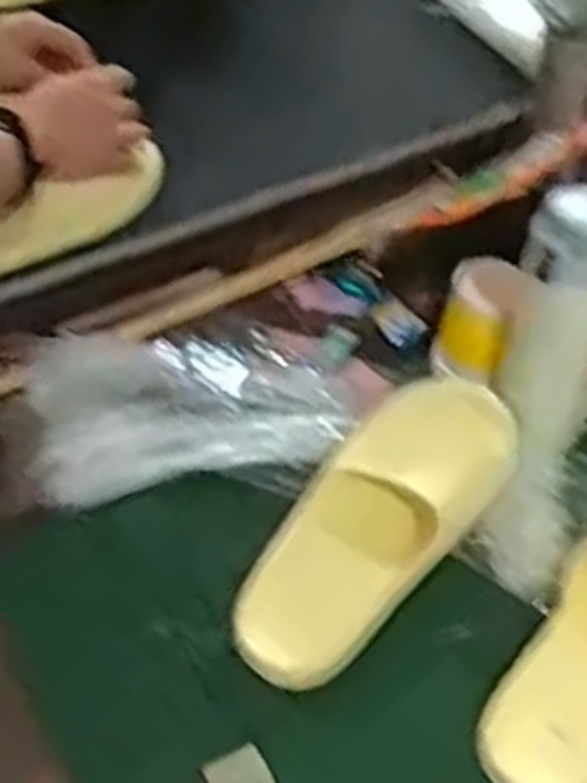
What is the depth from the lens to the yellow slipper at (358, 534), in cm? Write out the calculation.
Edges: (492, 391), (251, 669)
Physical size across the line of sight: about 26.8 cm
Size in the image = sqrt((492 - 251)^2 + (669 - 391)^2) = 368 px
Focal length: about 1170 px
Depth = focal length * physical size / size in the image = 1170 * 26.8 / 368 = 85.2 cm
